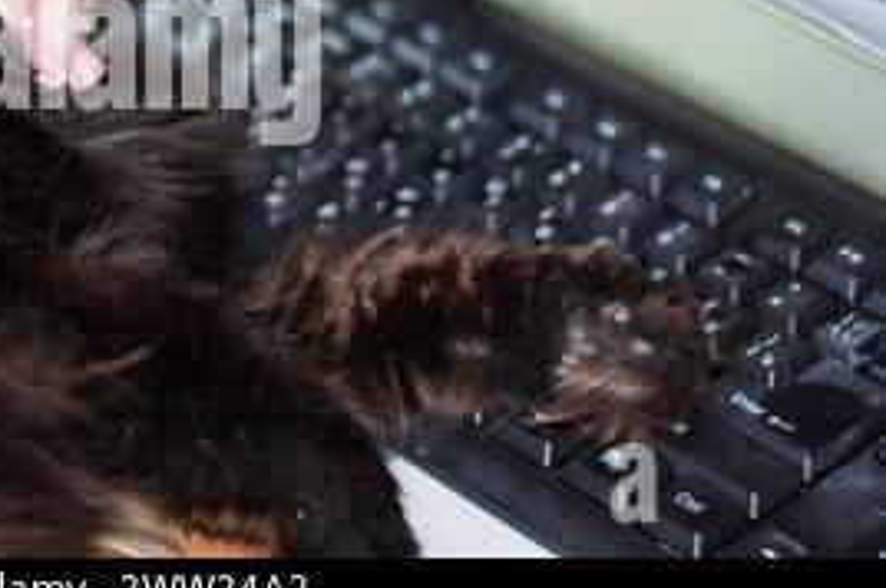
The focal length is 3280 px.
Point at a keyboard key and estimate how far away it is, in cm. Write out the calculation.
Position in the image: (728, 464)
Edges: (662, 431), (791, 497)
Apparent span = √((791 − 662)² + (497 − 431)²) = 145 px
Physical span ≈ 3.3 cm
Depth = focal length × physical span ÷ apparent span = 3280 × 3.3 ÷ 145 = 74.6 cm
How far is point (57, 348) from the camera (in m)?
0.741
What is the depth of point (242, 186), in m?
0.844
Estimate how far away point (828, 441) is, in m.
0.747
